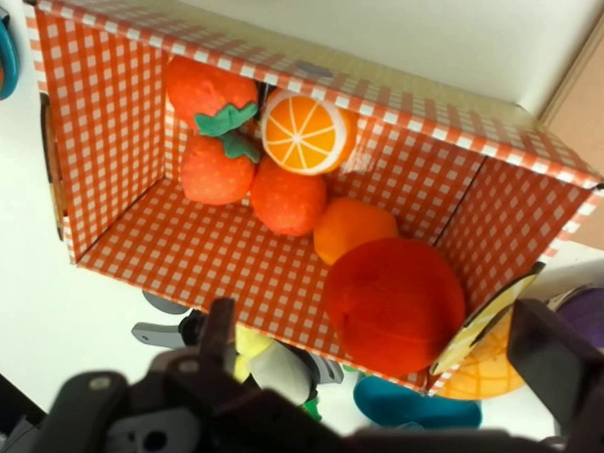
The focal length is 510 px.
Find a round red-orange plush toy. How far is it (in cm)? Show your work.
Position in the image: (394, 304)
Edges: (368, 242), (424, 370)
Size in the image = sqrt((424 - 368)**2 + (370 - 242)**2) = 140 px
Physical size ~ 7.7 cm
Depth = focal length * physical size / size in the image = 510 * 7.7 / 140 = 28.1 cm
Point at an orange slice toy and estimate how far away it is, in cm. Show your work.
Position in the image: (304, 132)
Edges: (260, 120), (349, 151)
Size in the image = sqrt((349 - 260)**2 + (151 - 120)**2) = 94 px
Physical size ~ 5.6 cm
Depth = focal length * physical size / size in the image = 510 * 5.6 / 94 = 30.4 cm
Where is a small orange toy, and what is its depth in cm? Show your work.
Position in the image: (356, 225)
Edges: (314, 240), (383, 210)
Size in the image = sqrt((383 - 314)**2 + (240 - 210)**2) = 75 px
Physical size ~ 5.2 cm
Depth = focal length * physical size / size in the image = 510 * 5.2 / 75 = 35.4 cm
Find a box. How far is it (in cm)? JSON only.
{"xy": [103, 132], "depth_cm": 31.4}
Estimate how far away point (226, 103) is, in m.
0.294
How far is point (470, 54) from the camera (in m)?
0.282
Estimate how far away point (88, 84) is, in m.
0.283
